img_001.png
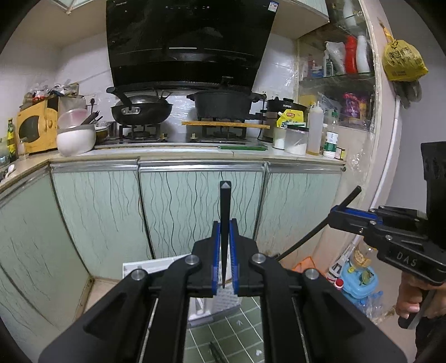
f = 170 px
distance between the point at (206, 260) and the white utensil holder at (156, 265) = 26 centimetres.
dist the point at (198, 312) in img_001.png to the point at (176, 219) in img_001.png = 38 centimetres.
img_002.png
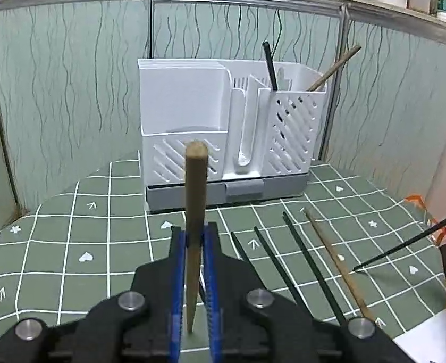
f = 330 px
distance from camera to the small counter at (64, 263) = 32 centimetres.
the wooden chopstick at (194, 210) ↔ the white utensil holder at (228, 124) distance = 30 centimetres.
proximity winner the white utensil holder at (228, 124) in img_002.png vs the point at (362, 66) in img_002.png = The white utensil holder at (228, 124) in img_002.png.
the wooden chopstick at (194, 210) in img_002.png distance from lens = 11 centimetres.
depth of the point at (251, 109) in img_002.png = 40 centimetres.
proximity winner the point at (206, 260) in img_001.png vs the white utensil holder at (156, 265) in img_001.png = The point at (206, 260) in img_001.png.
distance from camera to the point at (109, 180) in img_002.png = 47 centimetres.
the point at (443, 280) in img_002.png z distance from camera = 35 centimetres.
